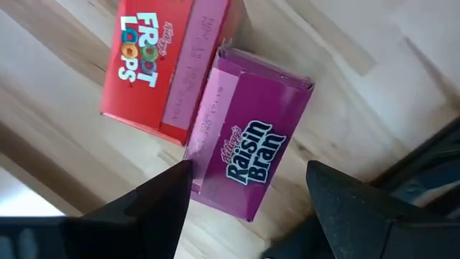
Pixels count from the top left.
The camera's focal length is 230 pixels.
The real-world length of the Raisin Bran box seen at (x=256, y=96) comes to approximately 66 mm.
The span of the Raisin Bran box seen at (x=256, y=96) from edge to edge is 38 mm.
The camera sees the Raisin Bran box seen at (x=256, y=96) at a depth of 88 mm.
